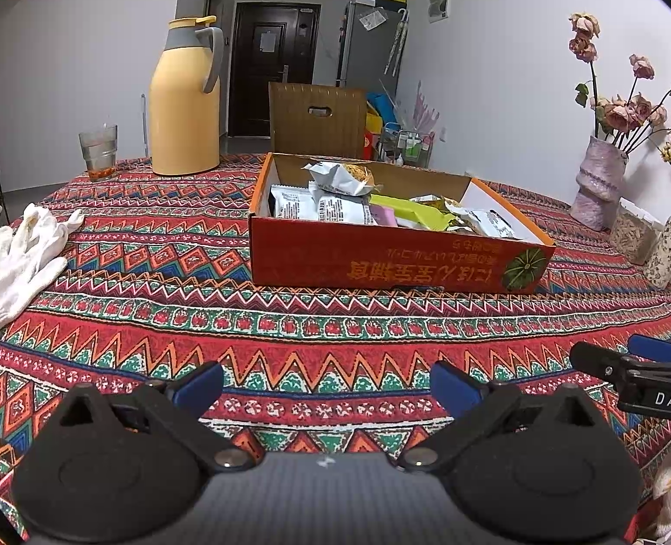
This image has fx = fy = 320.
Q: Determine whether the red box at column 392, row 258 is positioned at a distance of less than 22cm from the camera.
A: no
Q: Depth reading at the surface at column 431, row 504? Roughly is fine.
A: 4cm
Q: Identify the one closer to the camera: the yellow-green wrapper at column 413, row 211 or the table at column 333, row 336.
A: the table
